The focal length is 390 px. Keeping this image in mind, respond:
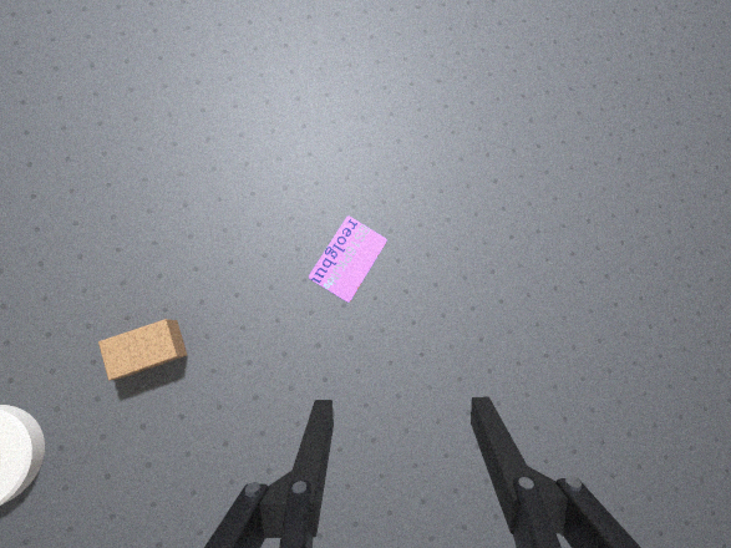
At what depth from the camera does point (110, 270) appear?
1.357 ft

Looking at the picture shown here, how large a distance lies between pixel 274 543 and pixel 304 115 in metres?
0.461

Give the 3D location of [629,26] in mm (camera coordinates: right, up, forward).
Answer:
(381, 358, 550)

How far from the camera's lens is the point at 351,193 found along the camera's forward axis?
45.9 centimetres

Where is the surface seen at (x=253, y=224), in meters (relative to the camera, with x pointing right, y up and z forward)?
(-0.125, 0.055, 0.439)

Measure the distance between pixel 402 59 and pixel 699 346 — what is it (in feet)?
1.707

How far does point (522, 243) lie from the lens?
47.5 centimetres

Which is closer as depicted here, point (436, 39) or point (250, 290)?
point (250, 290)

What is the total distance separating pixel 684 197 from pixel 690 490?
0.363 metres

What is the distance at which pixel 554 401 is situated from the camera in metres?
0.449

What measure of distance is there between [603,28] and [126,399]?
76.0 centimetres

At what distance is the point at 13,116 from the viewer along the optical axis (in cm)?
42.6

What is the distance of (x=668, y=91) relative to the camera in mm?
540

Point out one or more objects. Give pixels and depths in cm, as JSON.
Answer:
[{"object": "card", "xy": [348, 259], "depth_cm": 44.5}, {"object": "box", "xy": [142, 349], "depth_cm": 37.5}]

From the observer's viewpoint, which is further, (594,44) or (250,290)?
(594,44)

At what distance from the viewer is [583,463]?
442mm

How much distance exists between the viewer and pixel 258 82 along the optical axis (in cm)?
46.6
